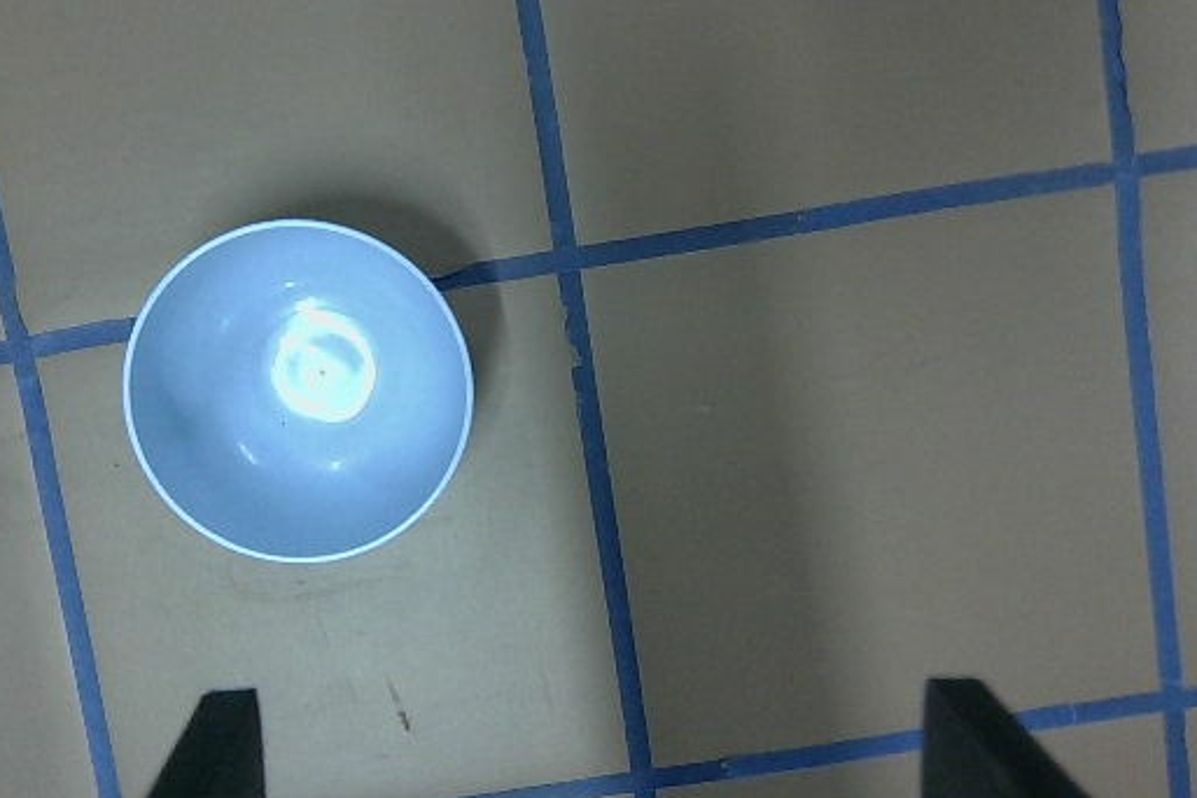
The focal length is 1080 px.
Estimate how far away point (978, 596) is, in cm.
48.9
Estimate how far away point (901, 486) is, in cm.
48.4
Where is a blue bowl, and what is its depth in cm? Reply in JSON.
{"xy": [299, 393], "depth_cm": 47.6}
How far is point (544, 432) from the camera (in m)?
0.483
